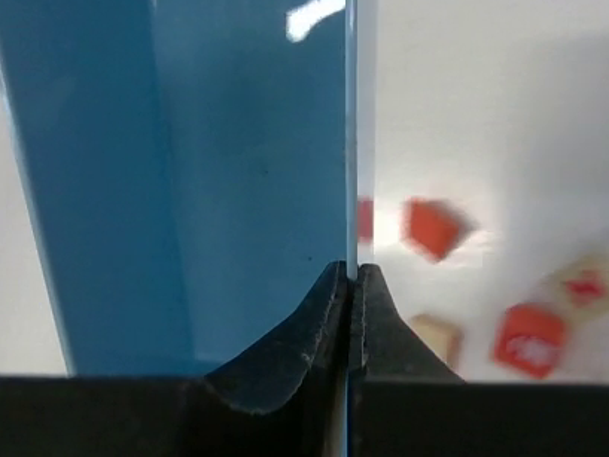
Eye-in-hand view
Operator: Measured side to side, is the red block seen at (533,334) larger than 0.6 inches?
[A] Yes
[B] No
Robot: A
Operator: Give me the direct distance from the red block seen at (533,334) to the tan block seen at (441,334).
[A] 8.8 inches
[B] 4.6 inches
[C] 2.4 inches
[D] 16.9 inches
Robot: C
